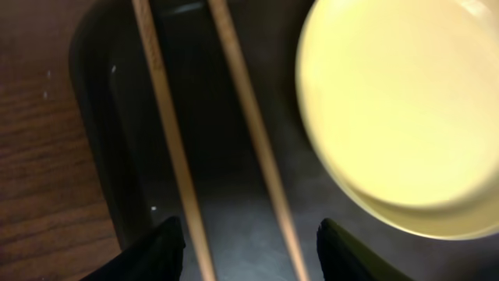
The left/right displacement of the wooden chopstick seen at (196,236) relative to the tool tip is 3.0cm to the left.
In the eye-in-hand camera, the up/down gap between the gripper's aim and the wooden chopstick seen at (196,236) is 4.0cm down.
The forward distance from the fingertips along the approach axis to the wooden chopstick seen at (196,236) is 3.4cm.
